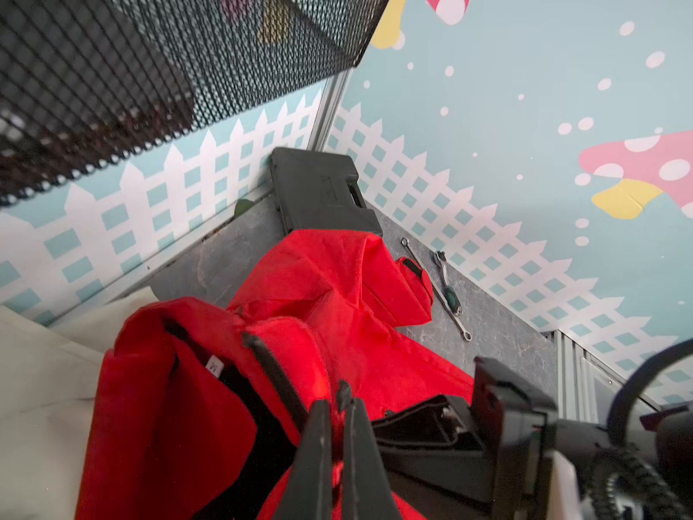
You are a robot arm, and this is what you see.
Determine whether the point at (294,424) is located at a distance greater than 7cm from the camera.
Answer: yes
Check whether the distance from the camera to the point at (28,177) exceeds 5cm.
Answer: yes
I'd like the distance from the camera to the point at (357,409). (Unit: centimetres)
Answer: 8.6
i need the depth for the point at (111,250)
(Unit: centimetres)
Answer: 38.9
